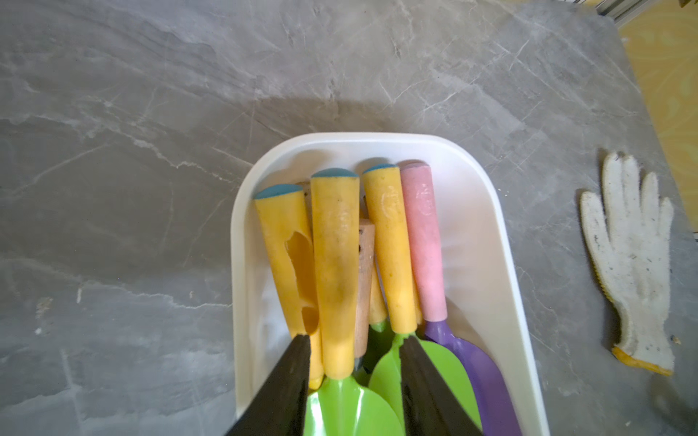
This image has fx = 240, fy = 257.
<question>Are the fingertips left or right of the purple shovel at (x=488, y=370) from this viewpoint?</question>
<answer>Left.</answer>
<question>Is the purple blade at (x=498, y=415) farther than 7 centimeters from the gripper's fingertips by straight-line distance?</question>
<answer>Yes.</answer>
